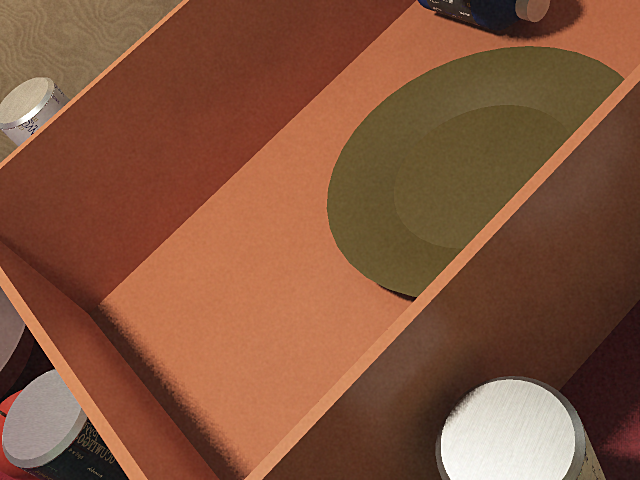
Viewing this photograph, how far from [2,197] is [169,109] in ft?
0.526

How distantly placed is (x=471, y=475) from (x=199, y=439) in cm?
27.6

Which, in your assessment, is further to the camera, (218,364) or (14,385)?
(14,385)

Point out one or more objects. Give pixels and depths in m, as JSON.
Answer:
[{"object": "plate", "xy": [454, 156], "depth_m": 0.657}]

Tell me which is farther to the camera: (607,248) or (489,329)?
(607,248)

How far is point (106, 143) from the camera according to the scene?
2.219 feet

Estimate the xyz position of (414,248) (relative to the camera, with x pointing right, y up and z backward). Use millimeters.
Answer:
(74, -7, -612)

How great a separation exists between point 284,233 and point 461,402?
0.318 meters

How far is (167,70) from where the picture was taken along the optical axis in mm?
681

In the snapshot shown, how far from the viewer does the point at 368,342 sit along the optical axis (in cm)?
58.7

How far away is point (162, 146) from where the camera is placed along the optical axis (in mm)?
711

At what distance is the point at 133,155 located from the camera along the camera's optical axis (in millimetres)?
697

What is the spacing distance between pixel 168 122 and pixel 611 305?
0.408m

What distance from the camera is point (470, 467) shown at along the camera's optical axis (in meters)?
0.384

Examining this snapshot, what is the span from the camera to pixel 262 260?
0.685 meters

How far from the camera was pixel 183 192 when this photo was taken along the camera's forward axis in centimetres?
74.6

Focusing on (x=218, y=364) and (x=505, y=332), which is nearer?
(x=505, y=332)

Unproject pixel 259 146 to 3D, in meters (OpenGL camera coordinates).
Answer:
(-0.060, 0.093, -0.777)
